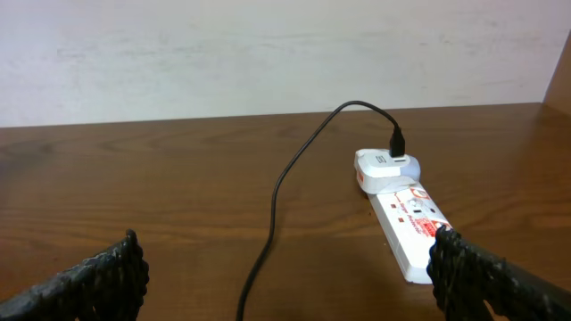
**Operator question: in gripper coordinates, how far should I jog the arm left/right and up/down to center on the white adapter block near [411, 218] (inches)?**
5.2 to the right, 4.2 down

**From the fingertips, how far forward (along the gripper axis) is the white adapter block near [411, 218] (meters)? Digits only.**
0.175

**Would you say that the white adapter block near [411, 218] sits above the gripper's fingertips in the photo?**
yes

